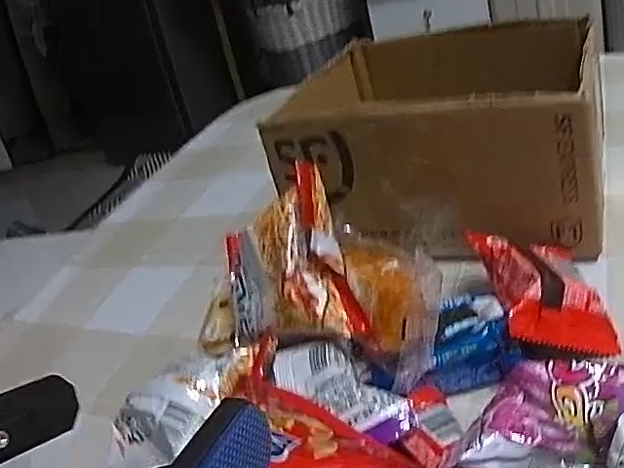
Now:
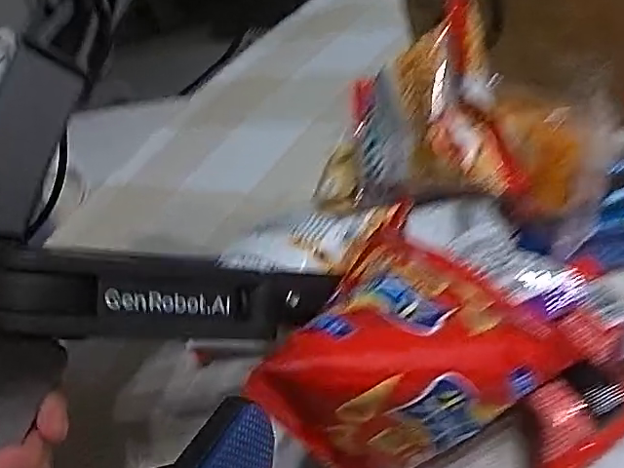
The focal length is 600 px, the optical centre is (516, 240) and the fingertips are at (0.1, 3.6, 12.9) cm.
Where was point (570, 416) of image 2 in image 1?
out of view
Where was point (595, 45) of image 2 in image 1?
[434, 189]
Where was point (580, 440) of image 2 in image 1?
out of view
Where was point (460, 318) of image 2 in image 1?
[305, 447]
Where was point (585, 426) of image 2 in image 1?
out of view
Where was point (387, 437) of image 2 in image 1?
out of view
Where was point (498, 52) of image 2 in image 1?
[349, 202]
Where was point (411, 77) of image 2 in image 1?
[268, 238]
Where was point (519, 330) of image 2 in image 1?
[362, 452]
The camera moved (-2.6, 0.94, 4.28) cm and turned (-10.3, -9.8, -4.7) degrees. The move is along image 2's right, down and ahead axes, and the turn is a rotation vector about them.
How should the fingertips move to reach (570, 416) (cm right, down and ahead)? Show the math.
Same point in image 1: out of view, so can't triangulate
Estimated depth ≈ 19.0 cm
Right of the camera ≈ 1.8 cm
Down from the camera ≈ 5.8 cm
Offset = (right, down, depth) − fingertips = (1.8, 5.8, 19.0) − (0.1, 3.6, 12.9) = (1.7, 2.2, 6.1) cm
Between the fingers? no
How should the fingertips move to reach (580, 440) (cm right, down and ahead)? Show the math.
Same point in image 1: out of view, so can't triangulate
Estimated depth ≈ 18.9 cm
Right of the camera ≈ 2.1 cm
Down from the camera ≈ 6.6 cm
Offset = (right, down, depth) − fingertips = (2.1, 6.6, 18.9) − (0.1, 3.6, 12.9) = (2.0, 3.0, 6.0) cm
Between the fingers? no
